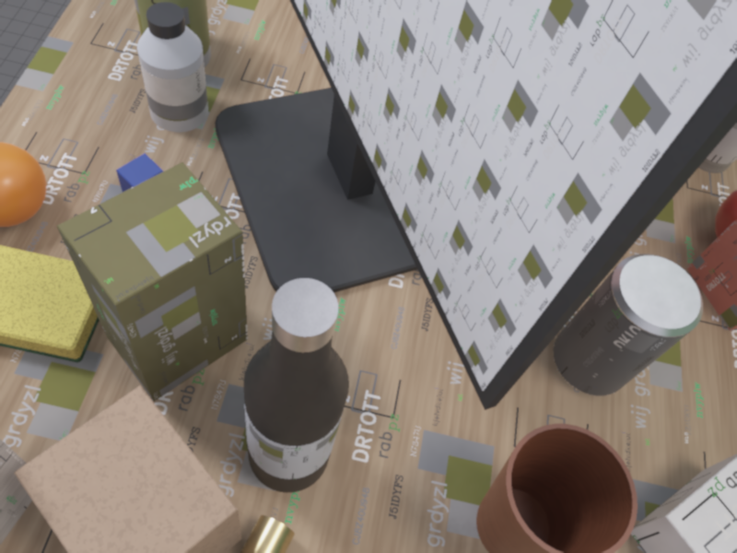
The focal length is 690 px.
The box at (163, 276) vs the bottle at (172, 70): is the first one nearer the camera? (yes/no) yes
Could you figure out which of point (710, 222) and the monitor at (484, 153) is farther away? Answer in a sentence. My answer is point (710, 222).
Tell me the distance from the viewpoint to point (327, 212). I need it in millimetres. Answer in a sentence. The depth is 611 millimeters.
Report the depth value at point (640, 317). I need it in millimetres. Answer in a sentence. Point (640, 317) sits about 464 millimeters away.
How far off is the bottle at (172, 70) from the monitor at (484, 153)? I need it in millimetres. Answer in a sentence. My estimate is 345 millimeters.
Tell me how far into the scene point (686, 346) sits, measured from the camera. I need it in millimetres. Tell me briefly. Approximately 602 millimeters.
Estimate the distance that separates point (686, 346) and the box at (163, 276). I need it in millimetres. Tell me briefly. Close to 451 millimeters.
